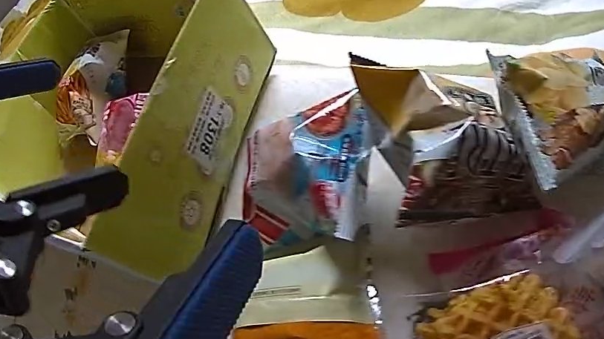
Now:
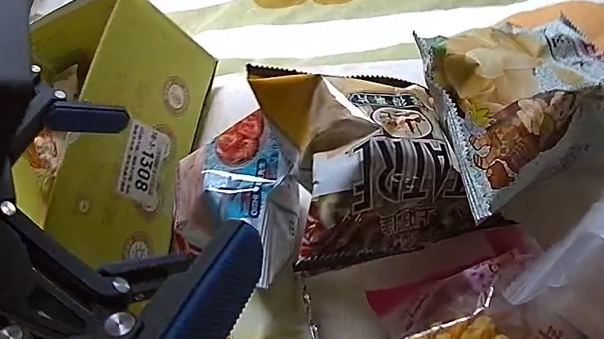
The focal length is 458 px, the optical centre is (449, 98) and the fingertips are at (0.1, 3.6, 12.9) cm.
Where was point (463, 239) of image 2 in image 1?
[515, 215]
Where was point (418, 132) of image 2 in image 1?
[495, 124]
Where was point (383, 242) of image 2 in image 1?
[461, 207]
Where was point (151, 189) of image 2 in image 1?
[211, 154]
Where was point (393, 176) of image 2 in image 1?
[477, 155]
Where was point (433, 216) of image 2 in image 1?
[496, 194]
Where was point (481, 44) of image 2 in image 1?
[546, 65]
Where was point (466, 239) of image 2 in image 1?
[517, 216]
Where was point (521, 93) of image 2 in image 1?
[578, 104]
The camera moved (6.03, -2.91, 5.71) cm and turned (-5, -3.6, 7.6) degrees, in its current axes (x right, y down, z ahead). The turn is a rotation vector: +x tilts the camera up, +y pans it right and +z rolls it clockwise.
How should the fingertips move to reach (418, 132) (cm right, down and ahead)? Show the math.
Match in image 1: (495, 124)
Lens distortion: small
Corrected for the turn = (495, 124) rotated by (5, 3.6, -7.6) degrees = (525, 76)
Disparity in x = 525 − 418 = 107 px
Pixels from centre = 525 − 449 = 76 px
Depth = (focal length × move right − pixels from centre × move ahead) / disparity = (458 × 6.03 − 76 × 5.71) / 107 = (2761.74 − 433.96) / 107 = 2327.78 / 107 = 21.8 cm
Right of the camera = (x − centre x) × depth / focal length = (418 − 449) × 21.8 / 458 = -1.5 cm
Down from the camera = (y − centre y) × depth / focal length = (132 − 98) × 21.8 / 458 = 1.6 cm
Offset = (right, down, depth) − fingertips = (-1.5, 1.6, 21.8) − (0.1, 3.6, 12.9) = (-1.6, -2.0, 8.9) cm
Between the fingers? no
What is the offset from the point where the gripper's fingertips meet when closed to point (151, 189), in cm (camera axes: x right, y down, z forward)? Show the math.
Match in image 1: (211, 154)
Lens distortion: too large to triangulate
Depth ≈ 27.3 cm
Right of the camera ≈ -21.4 cm
Down from the camera ≈ 6.6 cm
Offset = (right, down, depth) − fingertips = (-21.4, 6.6, 27.3) − (0.1, 3.6, 12.9) = (-21.5, 3.0, 14.4) cm
Between the fingers? no
